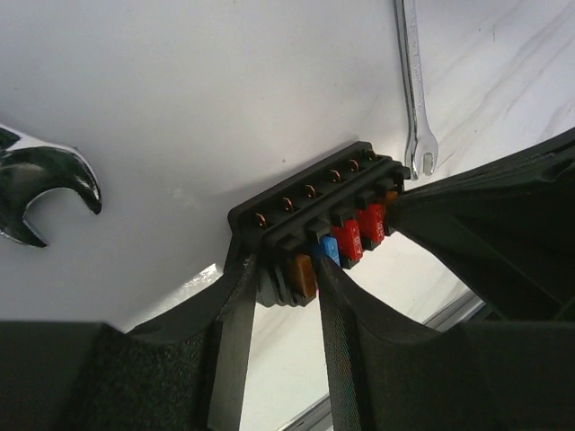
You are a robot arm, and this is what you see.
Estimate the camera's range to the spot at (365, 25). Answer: About 18.5 centimeters.
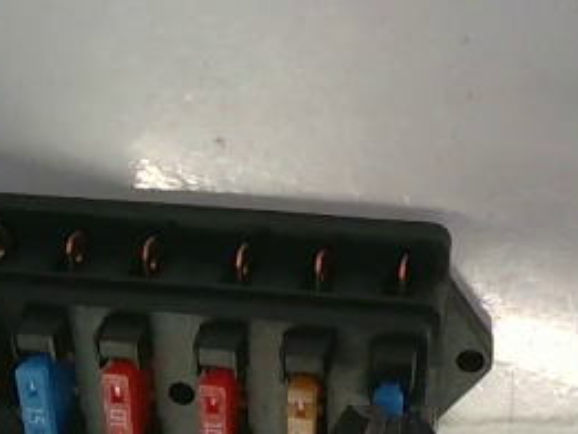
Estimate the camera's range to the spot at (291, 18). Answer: About 16.0 centimeters.
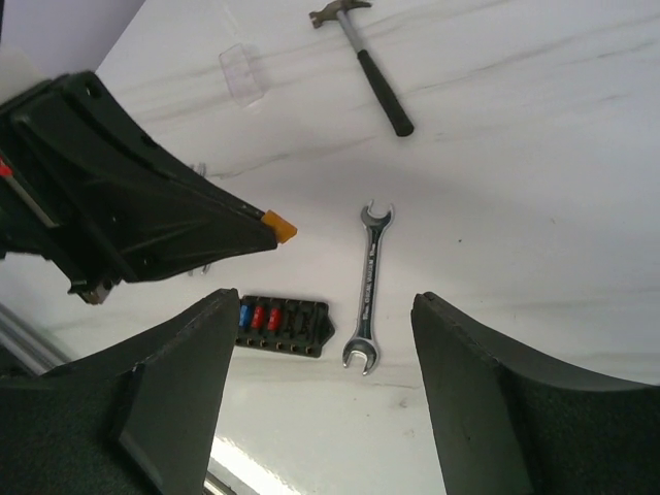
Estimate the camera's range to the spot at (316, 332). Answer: About 37.2 centimeters.
